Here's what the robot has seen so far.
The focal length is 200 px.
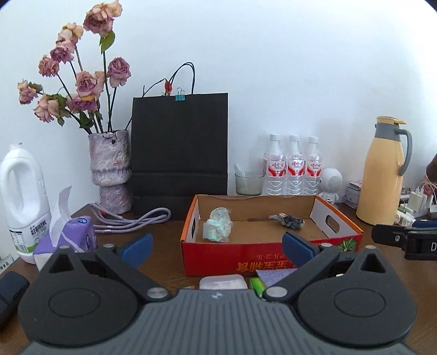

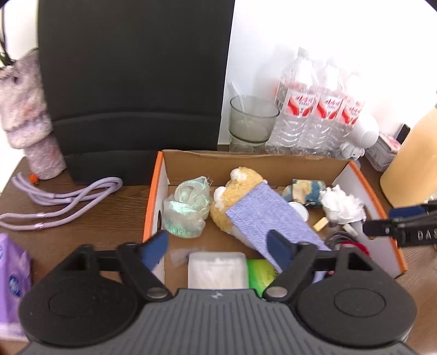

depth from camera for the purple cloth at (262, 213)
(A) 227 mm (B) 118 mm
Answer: A
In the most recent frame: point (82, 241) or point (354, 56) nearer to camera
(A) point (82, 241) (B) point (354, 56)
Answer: A
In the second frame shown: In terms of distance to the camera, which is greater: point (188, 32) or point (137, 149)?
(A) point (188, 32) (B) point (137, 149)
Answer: B
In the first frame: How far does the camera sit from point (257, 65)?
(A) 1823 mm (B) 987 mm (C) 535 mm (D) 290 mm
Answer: C
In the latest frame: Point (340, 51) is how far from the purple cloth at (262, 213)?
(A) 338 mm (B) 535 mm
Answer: A
